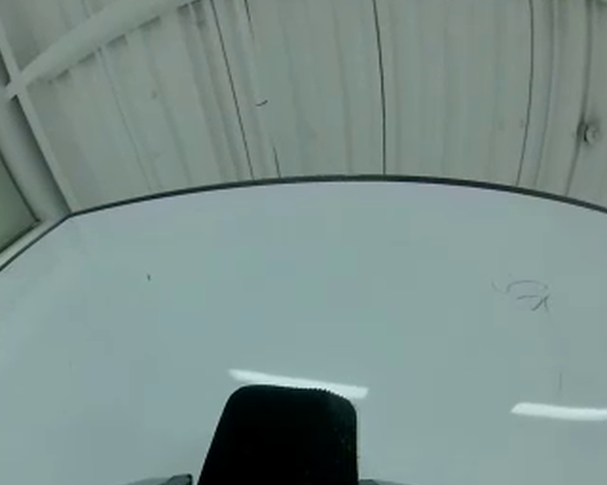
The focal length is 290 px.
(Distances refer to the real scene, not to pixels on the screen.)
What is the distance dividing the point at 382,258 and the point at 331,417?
16.7cm

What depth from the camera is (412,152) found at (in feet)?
4.20

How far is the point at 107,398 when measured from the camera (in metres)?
0.13

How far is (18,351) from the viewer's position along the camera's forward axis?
0.18 meters

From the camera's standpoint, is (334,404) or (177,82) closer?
(334,404)

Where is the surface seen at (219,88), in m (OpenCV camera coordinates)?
(-0.360, -0.721, 1.282)

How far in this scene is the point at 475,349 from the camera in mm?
151

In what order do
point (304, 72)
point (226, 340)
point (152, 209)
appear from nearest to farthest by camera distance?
point (226, 340), point (152, 209), point (304, 72)

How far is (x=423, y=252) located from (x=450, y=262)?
0.02m

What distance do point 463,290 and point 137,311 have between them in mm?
257

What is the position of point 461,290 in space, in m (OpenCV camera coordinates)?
(0.117, 0.030, 0.199)

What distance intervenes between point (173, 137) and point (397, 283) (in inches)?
59.52

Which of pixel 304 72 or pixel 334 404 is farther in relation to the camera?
pixel 304 72

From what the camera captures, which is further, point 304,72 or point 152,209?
point 304,72

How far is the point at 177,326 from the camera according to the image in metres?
0.19

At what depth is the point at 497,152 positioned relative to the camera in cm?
120.0

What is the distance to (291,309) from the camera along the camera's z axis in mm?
194

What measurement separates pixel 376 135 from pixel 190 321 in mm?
1267

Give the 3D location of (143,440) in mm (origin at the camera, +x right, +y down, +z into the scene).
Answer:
(-83, 98, 108)

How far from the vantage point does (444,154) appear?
1.25m

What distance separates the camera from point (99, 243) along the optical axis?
0.36 m

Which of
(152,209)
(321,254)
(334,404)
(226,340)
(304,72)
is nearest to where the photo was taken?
(334,404)

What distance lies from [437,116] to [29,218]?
2.66 m
